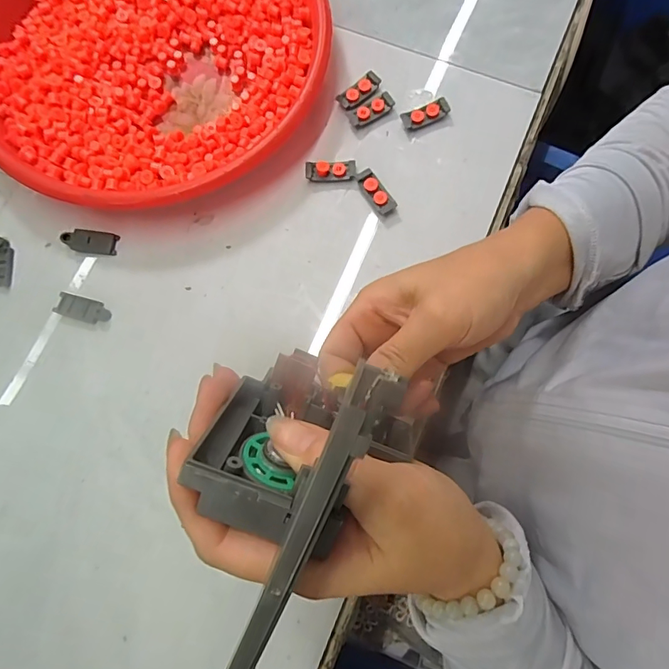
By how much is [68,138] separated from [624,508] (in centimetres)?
38.8

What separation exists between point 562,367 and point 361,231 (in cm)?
15.6

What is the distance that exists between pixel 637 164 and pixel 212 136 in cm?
26.9

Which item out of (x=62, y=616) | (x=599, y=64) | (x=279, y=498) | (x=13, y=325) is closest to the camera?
(x=279, y=498)

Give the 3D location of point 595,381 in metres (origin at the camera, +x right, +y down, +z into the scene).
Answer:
(0.121, 0.022, 0.202)

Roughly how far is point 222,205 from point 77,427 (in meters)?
0.174

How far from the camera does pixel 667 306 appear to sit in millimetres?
204

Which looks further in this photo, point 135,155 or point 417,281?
point 135,155

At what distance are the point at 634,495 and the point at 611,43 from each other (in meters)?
0.773

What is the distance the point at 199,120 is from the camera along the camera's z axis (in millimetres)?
337

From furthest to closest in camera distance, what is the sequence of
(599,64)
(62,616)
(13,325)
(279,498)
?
(599,64) → (13,325) → (62,616) → (279,498)

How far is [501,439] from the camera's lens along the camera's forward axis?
0.802ft

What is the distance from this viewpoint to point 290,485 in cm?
15.9

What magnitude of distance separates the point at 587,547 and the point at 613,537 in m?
0.020

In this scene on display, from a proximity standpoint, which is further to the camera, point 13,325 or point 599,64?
point 599,64

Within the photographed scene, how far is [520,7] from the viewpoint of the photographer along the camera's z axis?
345 millimetres

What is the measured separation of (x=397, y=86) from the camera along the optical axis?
1.094ft

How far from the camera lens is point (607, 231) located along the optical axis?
242 millimetres

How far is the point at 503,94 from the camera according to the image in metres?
0.330

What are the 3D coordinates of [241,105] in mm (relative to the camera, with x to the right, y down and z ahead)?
(-65, -163, 330)

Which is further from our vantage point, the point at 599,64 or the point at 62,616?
the point at 599,64

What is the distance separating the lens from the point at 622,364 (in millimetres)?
200

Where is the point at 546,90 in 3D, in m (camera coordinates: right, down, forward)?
(0.160, -0.184, 0.333)
